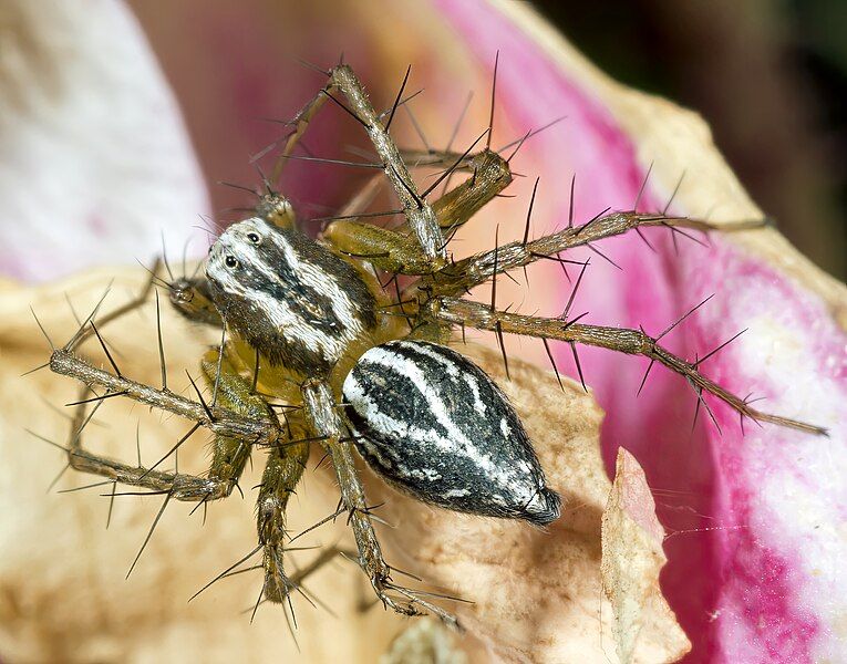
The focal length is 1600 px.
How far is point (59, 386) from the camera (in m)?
0.025
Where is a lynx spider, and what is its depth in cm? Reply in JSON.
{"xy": [398, 319], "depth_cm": 2.6}
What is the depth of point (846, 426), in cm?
2.2
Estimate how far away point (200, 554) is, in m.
0.024
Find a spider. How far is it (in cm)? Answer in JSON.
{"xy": [365, 352], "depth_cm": 2.5}
